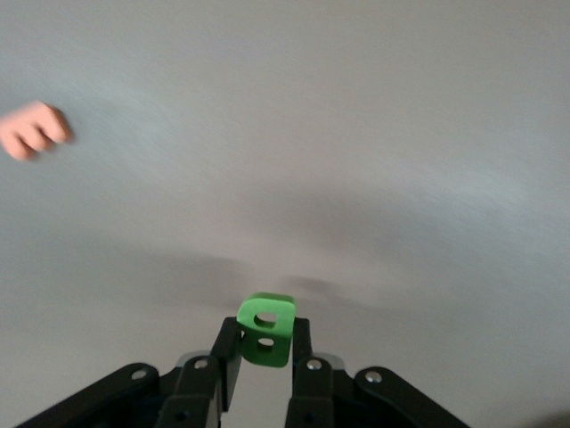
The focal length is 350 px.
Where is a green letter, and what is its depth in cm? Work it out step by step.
Position in the image: (266, 328)
Opposite edges: (258, 365), (269, 293)
Size in pixels = √((269 - 258)² + (365 - 293)²) = 73 px
Physical size ≈ 3.1 cm
Distance from the camera = focal length × physical size / size in pixels = 350 × 3.1 / 73 = 14.9 cm
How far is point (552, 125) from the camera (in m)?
0.203
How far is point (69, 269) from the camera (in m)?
0.203
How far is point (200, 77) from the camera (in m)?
0.193
